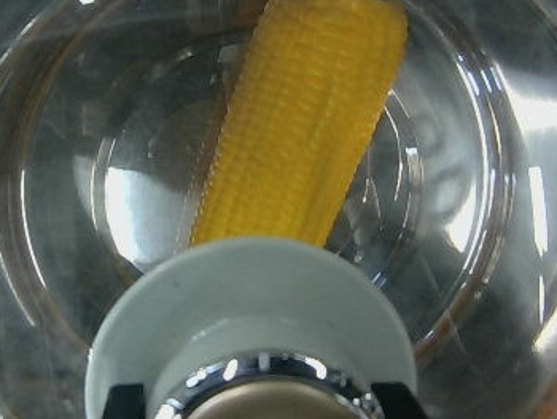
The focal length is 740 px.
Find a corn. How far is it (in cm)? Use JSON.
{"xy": [323, 54], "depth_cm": 23.8}
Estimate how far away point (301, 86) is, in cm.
24.0
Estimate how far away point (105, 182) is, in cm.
28.9
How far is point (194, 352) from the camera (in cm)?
13.8
